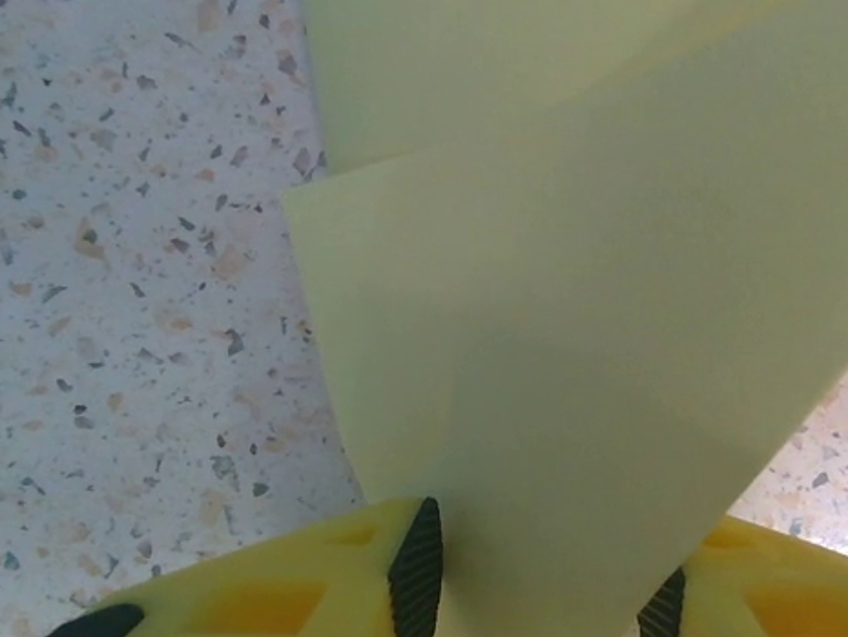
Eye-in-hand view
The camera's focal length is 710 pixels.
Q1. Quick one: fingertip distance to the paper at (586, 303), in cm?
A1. Roughly 3.1 centimeters

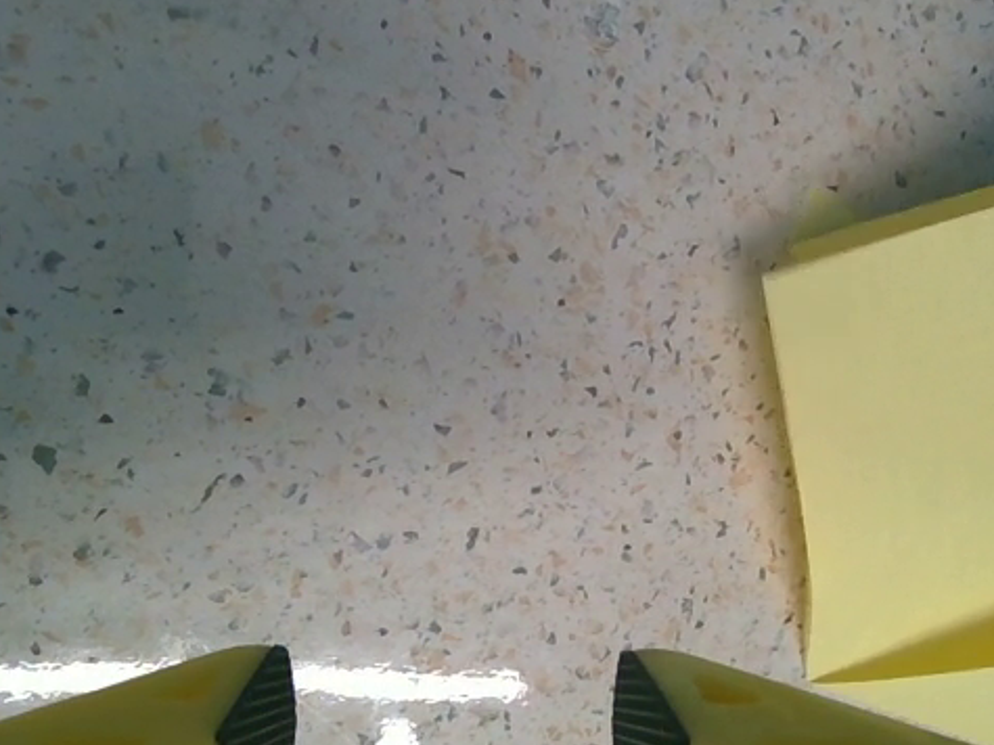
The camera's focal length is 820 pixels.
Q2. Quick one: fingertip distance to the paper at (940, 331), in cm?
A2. Roughly 13.7 centimeters

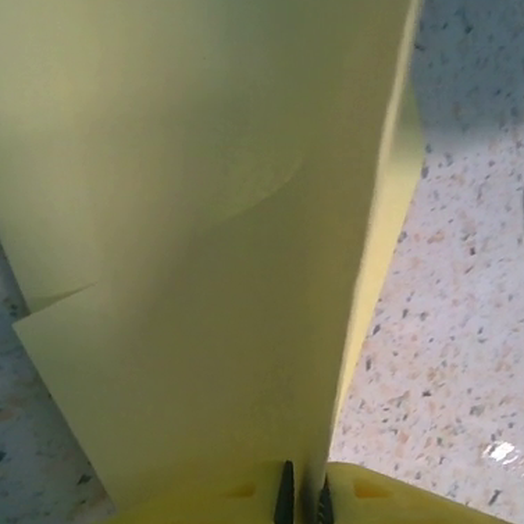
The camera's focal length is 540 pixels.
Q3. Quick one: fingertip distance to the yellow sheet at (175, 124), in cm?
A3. Roughly 6.9 centimeters

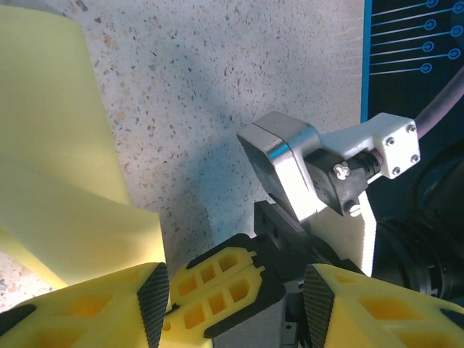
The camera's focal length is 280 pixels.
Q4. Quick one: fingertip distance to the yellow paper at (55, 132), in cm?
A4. Roughly 9.0 centimeters

